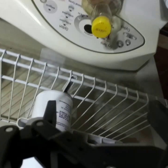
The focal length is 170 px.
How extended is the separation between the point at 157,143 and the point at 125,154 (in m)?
0.71

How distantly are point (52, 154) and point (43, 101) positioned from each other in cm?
24.8

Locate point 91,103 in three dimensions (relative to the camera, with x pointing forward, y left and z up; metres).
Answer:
(0.390, -0.018, -0.045)

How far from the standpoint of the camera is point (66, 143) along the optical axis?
0.288 feet

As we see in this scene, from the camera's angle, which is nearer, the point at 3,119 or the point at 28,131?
the point at 28,131

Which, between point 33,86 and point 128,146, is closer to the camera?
point 128,146

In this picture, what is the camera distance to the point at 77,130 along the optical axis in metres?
0.51

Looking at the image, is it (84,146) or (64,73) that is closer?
(84,146)

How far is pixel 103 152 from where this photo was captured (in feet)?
0.27

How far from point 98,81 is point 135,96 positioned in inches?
3.68

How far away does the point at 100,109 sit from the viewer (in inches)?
15.93

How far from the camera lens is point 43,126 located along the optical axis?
11.1 cm

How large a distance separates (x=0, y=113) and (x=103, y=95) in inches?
12.07

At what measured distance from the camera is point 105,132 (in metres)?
0.51

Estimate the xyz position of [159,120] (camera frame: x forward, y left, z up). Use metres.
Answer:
(0.147, -0.062, -0.030)

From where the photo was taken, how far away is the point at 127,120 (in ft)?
1.46

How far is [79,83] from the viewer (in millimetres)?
330
